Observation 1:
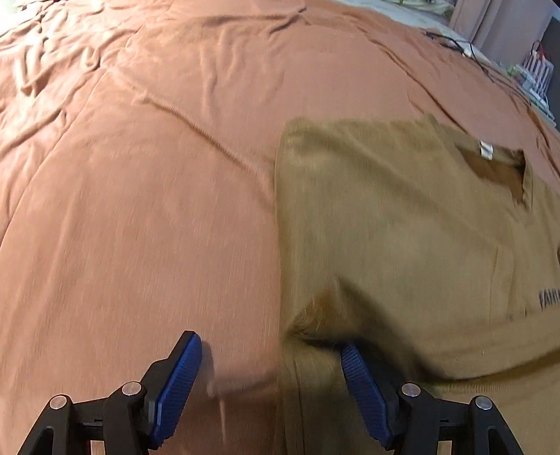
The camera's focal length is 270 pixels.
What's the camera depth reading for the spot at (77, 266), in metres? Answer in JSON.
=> {"estimate_m": 0.120}
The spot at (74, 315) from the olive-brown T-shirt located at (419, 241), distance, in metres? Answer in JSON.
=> {"estimate_m": 0.204}
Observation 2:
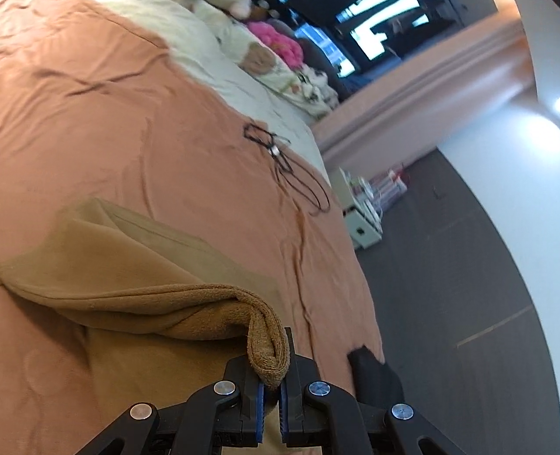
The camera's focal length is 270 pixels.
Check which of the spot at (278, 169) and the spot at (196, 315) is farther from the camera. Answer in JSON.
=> {"estimate": "spot at (278, 169)"}
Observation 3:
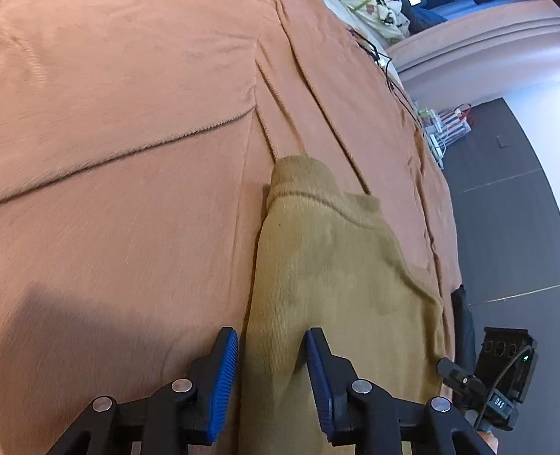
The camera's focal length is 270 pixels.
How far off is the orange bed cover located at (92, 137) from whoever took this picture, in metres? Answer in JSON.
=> {"estimate_m": 0.083}
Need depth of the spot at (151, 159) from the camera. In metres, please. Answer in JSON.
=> {"estimate_m": 0.104}
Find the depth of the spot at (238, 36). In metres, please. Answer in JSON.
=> {"estimate_m": 0.177}
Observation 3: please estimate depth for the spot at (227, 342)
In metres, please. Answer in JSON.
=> {"estimate_m": 0.093}
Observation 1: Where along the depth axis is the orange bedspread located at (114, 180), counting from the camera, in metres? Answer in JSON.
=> {"estimate_m": 0.157}
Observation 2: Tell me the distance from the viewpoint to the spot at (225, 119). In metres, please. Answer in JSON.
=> {"estimate_m": 0.719}
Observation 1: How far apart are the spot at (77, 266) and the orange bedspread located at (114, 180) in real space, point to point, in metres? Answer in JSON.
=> {"estimate_m": 0.065}
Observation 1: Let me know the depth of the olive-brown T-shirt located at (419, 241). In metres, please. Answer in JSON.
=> {"estimate_m": 0.152}
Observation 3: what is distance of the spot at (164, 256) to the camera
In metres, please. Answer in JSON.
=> {"estimate_m": 0.098}
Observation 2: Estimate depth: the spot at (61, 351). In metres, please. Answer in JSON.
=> {"estimate_m": 0.181}
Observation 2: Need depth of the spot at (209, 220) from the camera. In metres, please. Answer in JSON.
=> {"estimate_m": 0.470}
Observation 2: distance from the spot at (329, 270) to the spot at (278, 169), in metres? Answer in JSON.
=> {"estimate_m": 0.332}
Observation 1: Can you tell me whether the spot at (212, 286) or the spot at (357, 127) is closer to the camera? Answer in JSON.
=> {"estimate": "spot at (212, 286)"}
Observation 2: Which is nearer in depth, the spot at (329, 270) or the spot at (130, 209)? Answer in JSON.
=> {"estimate": "spot at (130, 209)"}
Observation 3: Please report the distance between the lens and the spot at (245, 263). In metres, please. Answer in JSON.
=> {"estimate_m": 0.126}
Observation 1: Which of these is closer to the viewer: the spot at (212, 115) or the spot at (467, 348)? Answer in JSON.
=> {"estimate": "spot at (467, 348)"}
